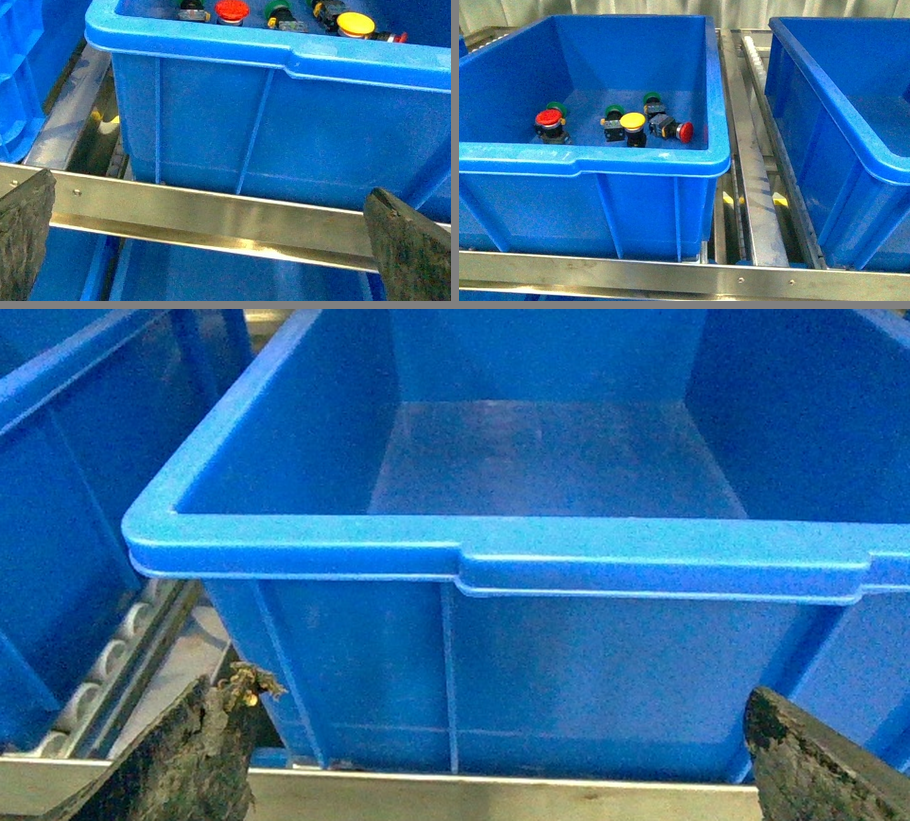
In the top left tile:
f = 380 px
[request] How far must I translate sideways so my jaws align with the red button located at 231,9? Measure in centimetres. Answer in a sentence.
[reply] The arm's lateral step to align the jaws with the red button located at 231,9 is 6.1 centimetres right.
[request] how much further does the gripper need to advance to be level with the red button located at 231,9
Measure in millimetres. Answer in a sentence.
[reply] The approach depth from the fingertips to the red button located at 231,9 is about 369 millimetres.
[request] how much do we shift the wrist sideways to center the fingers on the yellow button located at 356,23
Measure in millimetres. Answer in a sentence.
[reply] Relative to the jaws, the side-to-side position of the yellow button located at 356,23 is 210 millimetres right.
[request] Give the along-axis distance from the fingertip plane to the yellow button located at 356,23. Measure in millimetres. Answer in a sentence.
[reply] The approach depth from the fingertips to the yellow button located at 356,23 is about 361 millimetres.
